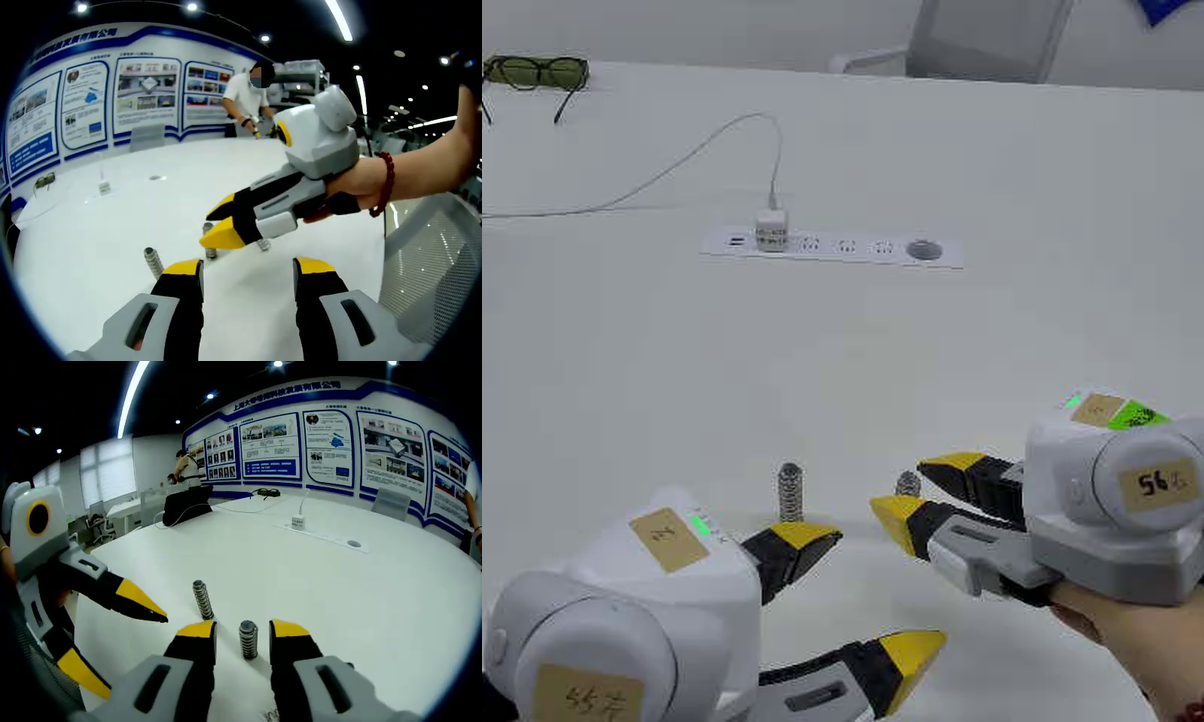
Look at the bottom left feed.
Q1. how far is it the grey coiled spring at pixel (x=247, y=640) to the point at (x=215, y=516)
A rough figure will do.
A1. Roughly 549 mm.

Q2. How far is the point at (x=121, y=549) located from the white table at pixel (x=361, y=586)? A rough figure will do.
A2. Roughly 630 mm.

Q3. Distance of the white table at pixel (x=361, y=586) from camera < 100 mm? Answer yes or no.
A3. No.

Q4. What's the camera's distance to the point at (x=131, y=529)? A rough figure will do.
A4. Roughly 2051 mm.

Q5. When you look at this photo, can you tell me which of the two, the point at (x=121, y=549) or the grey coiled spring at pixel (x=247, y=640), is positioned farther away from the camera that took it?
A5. The point at (x=121, y=549).

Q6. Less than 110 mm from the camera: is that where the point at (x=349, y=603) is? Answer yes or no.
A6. No.

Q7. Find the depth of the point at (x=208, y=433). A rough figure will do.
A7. Roughly 2869 mm.

